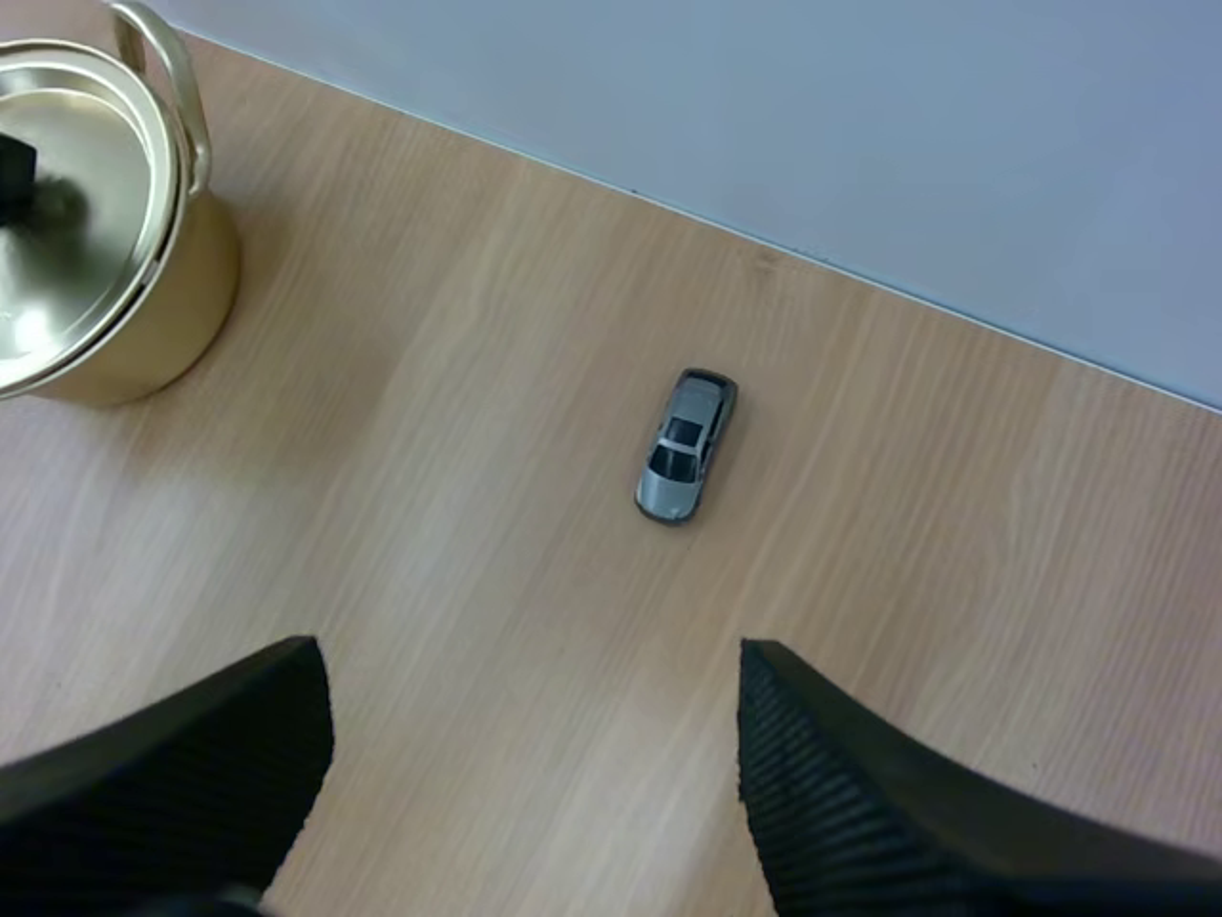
Suppose you stand behind the camera facing the same way. Which shoulder, left or right, is the lid farther from?
1) right
2) left
Answer: 1)
The lid would fall on which page of a book spread, left or right, if the image is printed mirrored?
1) left
2) right
Answer: 2)
Were the photo printed and hung upside down on a wall, which of the car or the lid would be seen nearer the ceiling?
1) the lid
2) the car
Answer: 2)
Nudging the pot at (117, 234) so it sits further from the image's vertical centre line means moving it which way, right or left?
1) right
2) left
Answer: 2)
With sorted(objs, key=lambda o: -o.x), would the pot at (117, 234) appear after or before a detection at the image's centre column?
1) after
2) before
Answer: 1)
